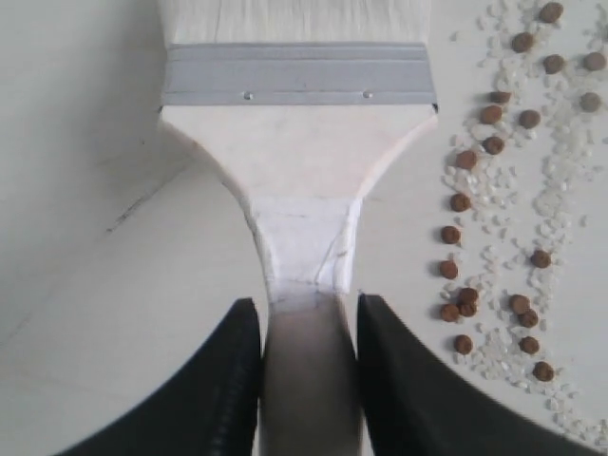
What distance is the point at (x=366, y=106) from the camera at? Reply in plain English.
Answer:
Its depth is about 10.5cm.
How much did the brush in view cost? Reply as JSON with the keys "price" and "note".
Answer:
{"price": null, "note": "The price can't be told from the photo."}
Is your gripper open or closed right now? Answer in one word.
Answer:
Closed
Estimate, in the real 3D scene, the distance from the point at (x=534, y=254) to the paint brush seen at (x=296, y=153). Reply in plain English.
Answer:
Approximately 13.9cm.
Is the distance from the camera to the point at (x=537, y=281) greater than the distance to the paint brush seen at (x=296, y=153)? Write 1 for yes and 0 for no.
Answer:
1
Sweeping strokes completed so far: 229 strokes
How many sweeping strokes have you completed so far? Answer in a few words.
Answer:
229 strokes
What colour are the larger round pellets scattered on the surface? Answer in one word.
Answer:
Brown
